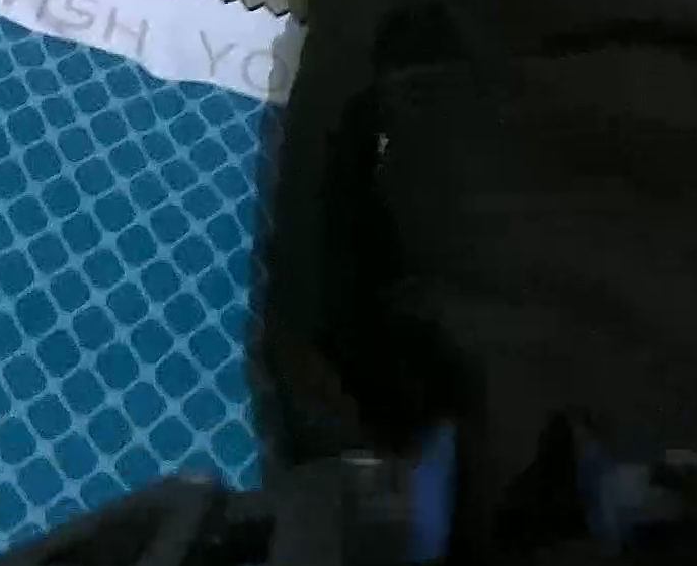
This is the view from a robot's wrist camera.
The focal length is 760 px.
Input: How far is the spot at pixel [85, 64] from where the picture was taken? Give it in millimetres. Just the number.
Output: 213
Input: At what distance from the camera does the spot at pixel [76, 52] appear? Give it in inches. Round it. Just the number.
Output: 8
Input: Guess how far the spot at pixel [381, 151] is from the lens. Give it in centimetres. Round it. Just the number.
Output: 20
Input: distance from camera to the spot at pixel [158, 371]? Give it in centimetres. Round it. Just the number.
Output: 19
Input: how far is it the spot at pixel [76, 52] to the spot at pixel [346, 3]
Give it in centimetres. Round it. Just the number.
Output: 9
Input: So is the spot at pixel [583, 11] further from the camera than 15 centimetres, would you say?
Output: Yep.
